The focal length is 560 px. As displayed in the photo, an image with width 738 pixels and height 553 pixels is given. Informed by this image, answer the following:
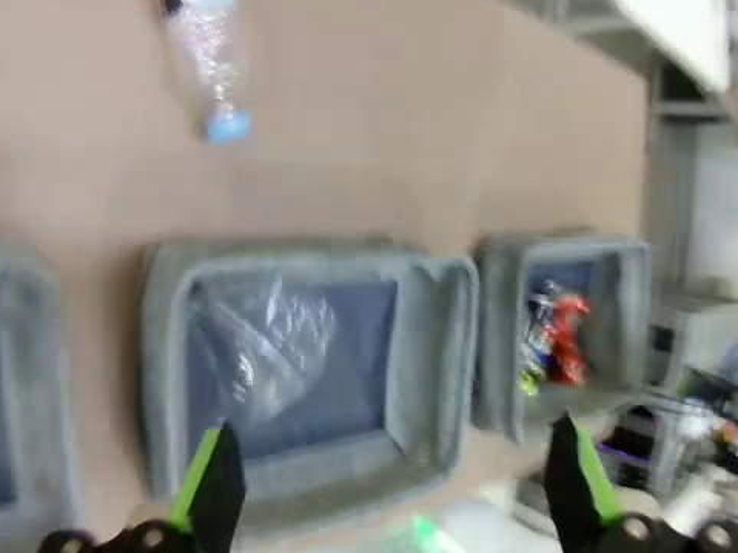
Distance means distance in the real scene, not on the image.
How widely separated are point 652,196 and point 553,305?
2.73 meters

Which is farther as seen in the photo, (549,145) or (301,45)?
(549,145)

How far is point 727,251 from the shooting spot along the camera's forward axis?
3220mm

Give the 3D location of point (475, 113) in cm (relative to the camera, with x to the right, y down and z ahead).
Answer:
(11.5, -17.7, 58.0)

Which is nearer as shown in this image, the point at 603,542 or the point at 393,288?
the point at 603,542

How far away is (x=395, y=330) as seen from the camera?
541 millimetres

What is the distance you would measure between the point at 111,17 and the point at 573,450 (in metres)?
0.40

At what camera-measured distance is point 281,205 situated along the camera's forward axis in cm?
45.7

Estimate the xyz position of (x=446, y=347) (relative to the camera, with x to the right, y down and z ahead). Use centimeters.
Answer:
(7.3, 6.7, 52.2)

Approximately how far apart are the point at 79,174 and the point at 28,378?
5.83 inches

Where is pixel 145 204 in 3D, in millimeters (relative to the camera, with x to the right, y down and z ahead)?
(-164, -54, 386)

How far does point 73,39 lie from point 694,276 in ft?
12.93

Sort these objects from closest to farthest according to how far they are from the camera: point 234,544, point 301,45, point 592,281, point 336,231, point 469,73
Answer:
1. point 234,544
2. point 301,45
3. point 336,231
4. point 469,73
5. point 592,281

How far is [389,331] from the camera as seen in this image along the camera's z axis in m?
0.54

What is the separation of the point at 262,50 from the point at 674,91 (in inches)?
127.60

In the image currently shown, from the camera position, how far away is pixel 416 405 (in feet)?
1.79

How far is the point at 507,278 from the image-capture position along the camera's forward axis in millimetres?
566

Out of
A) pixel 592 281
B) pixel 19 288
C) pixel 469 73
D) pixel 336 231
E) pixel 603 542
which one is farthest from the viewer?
pixel 592 281

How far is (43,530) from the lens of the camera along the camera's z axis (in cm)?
34.4

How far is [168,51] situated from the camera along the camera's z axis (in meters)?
0.38

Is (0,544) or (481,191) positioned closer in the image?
(0,544)

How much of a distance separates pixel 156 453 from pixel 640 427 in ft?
7.11

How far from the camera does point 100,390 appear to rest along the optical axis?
0.38 meters
